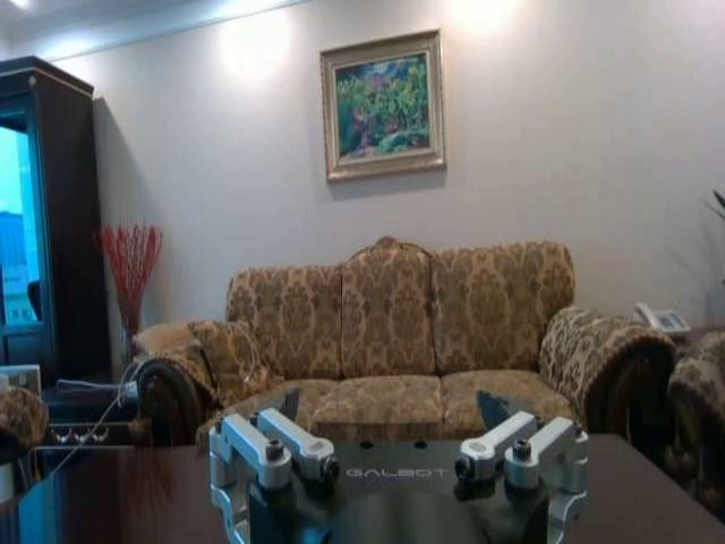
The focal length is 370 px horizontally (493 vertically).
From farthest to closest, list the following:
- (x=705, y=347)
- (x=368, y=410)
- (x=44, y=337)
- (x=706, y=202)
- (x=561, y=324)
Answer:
(x=44, y=337)
(x=706, y=202)
(x=561, y=324)
(x=368, y=410)
(x=705, y=347)

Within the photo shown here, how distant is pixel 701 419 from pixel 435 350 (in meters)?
1.096

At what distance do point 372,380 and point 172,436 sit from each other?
3.126 ft

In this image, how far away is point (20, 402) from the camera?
1.358 m

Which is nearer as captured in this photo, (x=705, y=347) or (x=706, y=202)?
(x=705, y=347)

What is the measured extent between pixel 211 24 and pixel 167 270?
4.423 ft

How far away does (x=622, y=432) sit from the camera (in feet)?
4.431

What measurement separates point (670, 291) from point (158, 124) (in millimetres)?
3444

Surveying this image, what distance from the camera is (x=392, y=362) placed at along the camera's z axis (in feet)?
6.682

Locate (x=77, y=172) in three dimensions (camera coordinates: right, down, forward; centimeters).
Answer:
(-203.3, -55.7, 258.3)

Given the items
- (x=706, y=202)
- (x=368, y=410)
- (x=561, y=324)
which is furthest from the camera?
(x=706, y=202)

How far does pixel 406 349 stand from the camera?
2.040m

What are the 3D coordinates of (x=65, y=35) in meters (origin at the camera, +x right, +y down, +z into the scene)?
(-2.278, -1.377, 2.782)

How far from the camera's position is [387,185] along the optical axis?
7.873 ft

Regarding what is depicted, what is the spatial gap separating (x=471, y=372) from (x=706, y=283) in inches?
56.97

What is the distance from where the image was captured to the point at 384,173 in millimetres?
2397

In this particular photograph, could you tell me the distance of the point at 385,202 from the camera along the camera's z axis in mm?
2402

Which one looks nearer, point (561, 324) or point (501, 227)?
point (561, 324)

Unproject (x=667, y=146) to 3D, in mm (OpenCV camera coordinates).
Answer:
(1734, -566, 2104)

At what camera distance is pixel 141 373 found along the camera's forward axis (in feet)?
5.539

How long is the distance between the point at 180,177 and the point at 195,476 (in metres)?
2.077

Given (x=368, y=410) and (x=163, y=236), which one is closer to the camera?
(x=368, y=410)

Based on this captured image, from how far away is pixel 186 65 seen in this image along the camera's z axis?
2.624 metres
